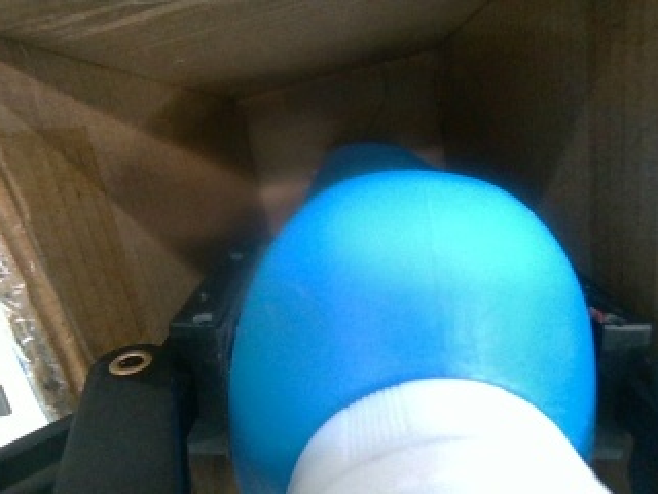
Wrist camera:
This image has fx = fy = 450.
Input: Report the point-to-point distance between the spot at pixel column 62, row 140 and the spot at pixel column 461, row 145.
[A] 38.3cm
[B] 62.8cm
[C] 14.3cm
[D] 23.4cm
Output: [C]
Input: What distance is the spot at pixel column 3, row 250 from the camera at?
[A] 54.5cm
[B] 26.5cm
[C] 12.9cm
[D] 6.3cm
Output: [D]
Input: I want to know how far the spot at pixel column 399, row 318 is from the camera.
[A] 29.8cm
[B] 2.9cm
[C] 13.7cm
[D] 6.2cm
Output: [D]
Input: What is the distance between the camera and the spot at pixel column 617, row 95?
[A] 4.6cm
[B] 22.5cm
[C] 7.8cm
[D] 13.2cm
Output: [C]
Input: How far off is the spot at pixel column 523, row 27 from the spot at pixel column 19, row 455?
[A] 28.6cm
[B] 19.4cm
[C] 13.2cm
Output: [C]
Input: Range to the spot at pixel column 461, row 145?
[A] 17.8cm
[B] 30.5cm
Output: [A]
